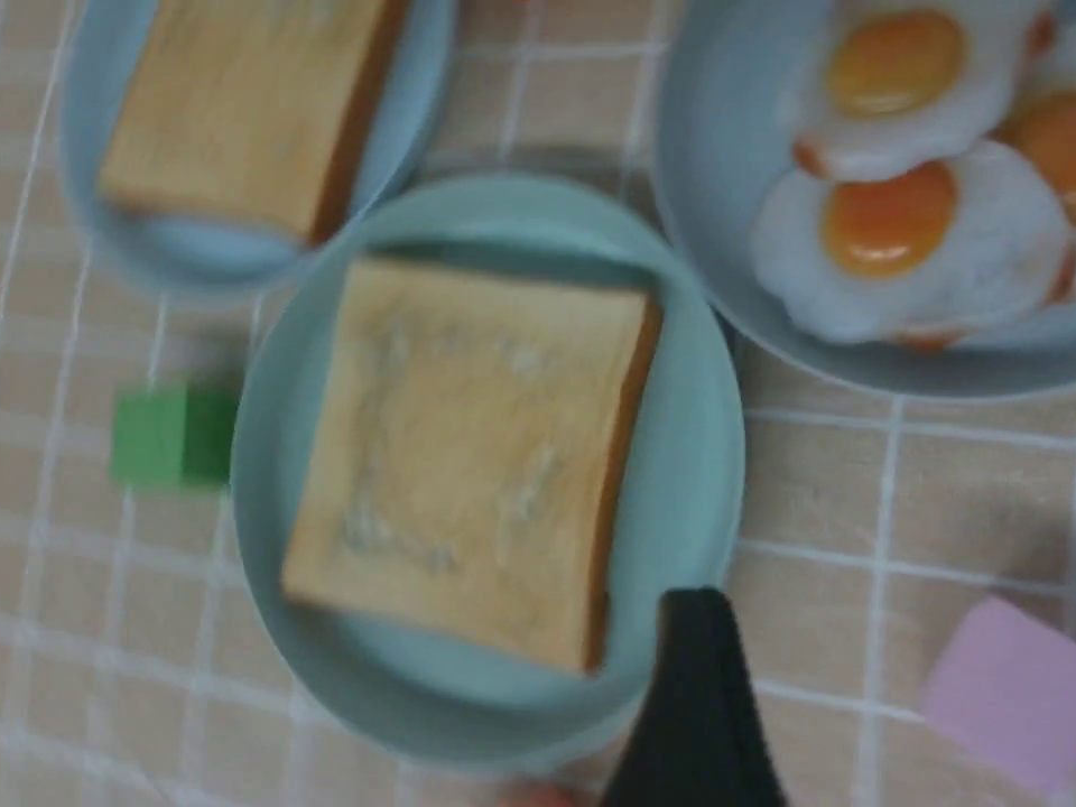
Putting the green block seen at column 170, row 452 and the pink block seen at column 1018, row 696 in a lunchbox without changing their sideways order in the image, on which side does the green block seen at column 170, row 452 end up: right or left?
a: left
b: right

a

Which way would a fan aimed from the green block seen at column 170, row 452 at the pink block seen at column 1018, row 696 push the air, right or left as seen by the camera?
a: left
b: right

b

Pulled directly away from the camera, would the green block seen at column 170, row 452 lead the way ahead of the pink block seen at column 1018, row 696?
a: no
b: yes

b

